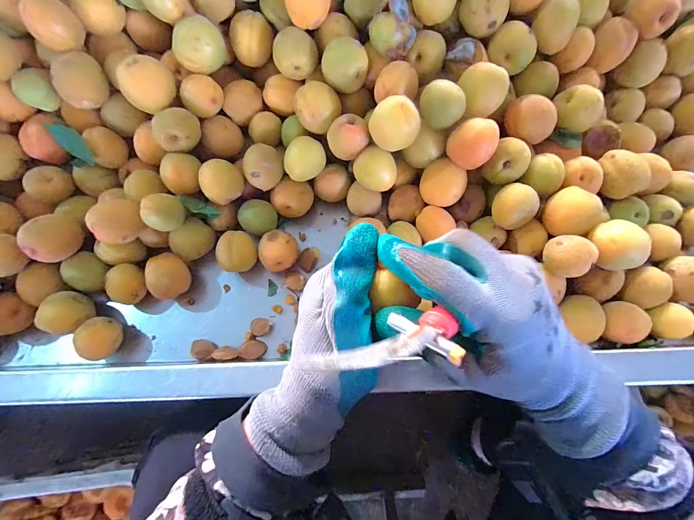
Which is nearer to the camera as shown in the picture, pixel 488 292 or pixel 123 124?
pixel 488 292

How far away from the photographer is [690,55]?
32.6 cm

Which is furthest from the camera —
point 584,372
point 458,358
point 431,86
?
point 431,86

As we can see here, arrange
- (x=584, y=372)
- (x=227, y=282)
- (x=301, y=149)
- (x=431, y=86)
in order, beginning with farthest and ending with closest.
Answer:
1. (x=227, y=282)
2. (x=301, y=149)
3. (x=431, y=86)
4. (x=584, y=372)

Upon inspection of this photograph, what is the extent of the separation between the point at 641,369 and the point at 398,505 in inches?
20.97

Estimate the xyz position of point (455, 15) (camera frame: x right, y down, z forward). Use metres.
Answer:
(0.105, -0.238, 0.311)

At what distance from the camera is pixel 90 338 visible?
28.4 centimetres

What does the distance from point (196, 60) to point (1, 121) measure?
211 millimetres

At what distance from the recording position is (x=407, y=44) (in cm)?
29.7

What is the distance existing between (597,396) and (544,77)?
0.963 feet

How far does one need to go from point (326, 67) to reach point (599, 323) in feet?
1.12

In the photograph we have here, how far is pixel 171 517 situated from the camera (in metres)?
0.19

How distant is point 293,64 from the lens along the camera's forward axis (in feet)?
0.99

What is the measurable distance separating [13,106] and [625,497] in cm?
58.1

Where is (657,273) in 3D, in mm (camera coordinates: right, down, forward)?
(279, 12, 288)

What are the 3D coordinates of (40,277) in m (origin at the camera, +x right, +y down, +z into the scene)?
(-0.309, 0.017, 0.322)

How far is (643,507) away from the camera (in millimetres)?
180

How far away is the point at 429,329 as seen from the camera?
16.0 centimetres

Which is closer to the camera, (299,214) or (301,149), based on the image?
(301,149)

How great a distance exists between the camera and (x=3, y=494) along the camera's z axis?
0.40 m

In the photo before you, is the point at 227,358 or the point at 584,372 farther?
the point at 227,358

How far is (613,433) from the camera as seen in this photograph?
183mm
